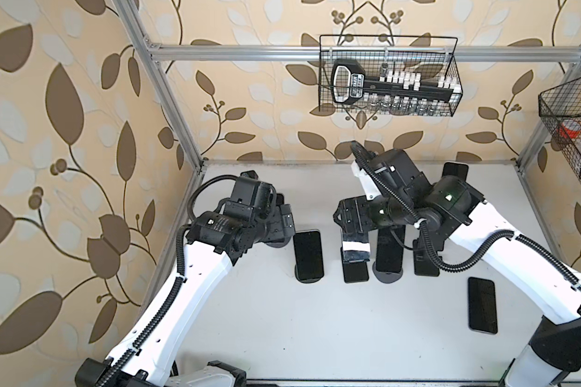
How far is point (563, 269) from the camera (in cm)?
44.9
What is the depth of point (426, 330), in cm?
85.9
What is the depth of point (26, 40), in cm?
61.3
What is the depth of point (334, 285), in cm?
94.7
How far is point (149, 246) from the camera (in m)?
0.982
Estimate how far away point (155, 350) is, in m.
0.408
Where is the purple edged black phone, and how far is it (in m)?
(481, 310), 0.883 m
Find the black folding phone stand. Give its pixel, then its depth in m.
(423, 265), 0.958 m
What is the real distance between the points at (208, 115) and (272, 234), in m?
0.622
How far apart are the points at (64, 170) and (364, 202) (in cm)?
60.5
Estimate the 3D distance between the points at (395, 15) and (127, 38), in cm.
70.1
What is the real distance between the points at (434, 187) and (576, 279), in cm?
21.1
